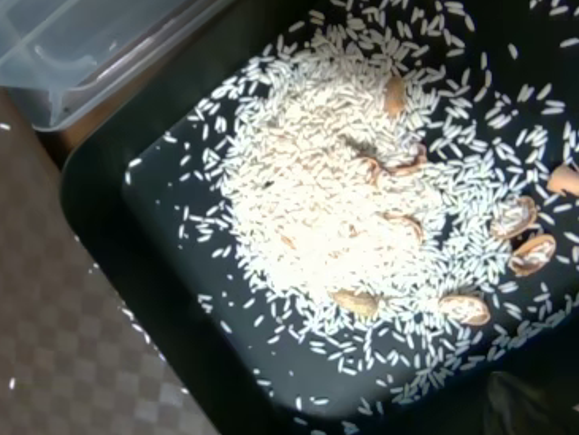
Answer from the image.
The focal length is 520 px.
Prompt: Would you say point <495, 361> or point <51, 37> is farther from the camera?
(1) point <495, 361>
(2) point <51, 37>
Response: 1

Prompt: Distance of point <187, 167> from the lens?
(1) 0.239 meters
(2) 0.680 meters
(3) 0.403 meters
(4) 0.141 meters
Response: 1

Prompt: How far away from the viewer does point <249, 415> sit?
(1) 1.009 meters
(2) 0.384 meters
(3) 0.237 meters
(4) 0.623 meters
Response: 3

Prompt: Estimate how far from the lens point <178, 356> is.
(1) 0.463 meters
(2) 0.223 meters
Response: 2

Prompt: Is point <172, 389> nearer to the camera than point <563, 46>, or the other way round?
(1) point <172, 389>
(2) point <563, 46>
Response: 2

